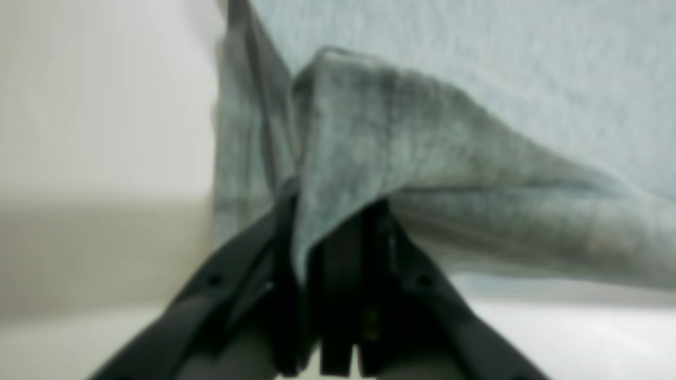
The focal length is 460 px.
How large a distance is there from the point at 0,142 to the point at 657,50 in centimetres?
42.8

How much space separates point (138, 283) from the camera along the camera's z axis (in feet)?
0.794

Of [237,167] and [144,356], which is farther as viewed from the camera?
[237,167]

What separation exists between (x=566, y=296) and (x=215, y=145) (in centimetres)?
23.4

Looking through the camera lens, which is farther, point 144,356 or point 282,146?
point 282,146

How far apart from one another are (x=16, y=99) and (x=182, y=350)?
0.261 meters

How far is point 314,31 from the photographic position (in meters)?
0.290

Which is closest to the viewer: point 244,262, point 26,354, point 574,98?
point 244,262

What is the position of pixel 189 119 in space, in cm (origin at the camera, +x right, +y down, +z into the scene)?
(-8.8, -4.1, 27.7)

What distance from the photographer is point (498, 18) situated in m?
0.327

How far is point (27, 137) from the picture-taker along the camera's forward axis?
25.6 centimetres

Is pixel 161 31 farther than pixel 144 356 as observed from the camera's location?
Yes

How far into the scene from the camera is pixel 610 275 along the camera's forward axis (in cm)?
28.6

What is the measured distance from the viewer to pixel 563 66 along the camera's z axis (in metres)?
0.325

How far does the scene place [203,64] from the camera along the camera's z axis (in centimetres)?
29.0

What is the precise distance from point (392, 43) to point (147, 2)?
154 mm

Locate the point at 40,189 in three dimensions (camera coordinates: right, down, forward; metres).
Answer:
(-0.162, 0.000, 0.248)

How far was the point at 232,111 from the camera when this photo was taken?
0.282m

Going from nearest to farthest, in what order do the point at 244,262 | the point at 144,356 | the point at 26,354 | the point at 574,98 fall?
1. the point at 144,356
2. the point at 244,262
3. the point at 26,354
4. the point at 574,98

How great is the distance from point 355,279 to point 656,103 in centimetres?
32.6

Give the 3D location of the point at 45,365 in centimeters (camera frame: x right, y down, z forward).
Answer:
(-14.7, 8.8, 22.1)

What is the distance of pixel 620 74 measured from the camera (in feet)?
1.089

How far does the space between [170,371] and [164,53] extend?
0.862ft
